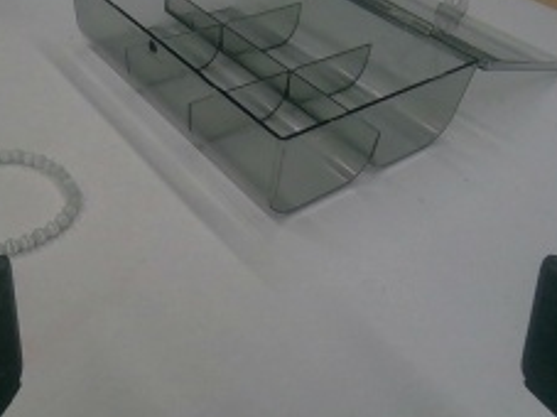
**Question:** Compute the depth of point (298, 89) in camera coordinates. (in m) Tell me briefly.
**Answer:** Seen from the camera, point (298, 89) lies at a depth of 0.278 m.

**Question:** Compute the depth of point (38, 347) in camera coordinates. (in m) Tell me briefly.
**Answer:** Seen from the camera, point (38, 347) lies at a depth of 0.169 m.

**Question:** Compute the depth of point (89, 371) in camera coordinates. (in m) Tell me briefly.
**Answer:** Seen from the camera, point (89, 371) lies at a depth of 0.166 m.

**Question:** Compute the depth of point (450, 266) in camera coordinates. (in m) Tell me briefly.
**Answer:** Seen from the camera, point (450, 266) lies at a depth of 0.228 m.

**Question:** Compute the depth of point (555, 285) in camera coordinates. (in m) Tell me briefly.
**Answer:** Seen from the camera, point (555, 285) lies at a depth of 0.087 m.

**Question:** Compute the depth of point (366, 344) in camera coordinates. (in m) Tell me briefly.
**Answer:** Seen from the camera, point (366, 344) lies at a depth of 0.192 m.

